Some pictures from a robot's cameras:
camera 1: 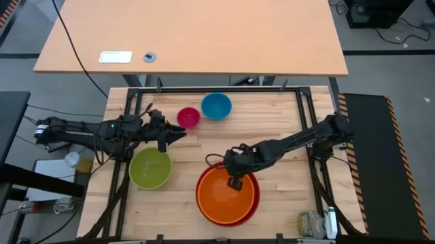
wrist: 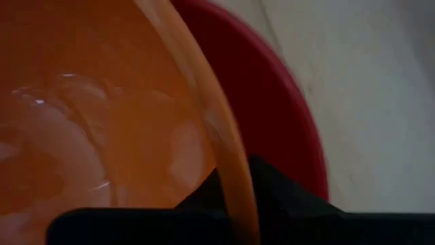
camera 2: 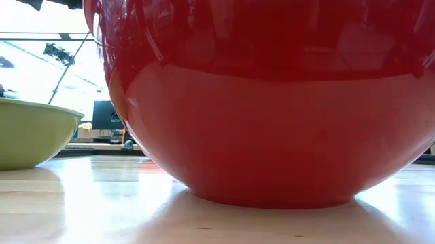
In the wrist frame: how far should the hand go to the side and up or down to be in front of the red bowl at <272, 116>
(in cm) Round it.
right by 2 and up by 1
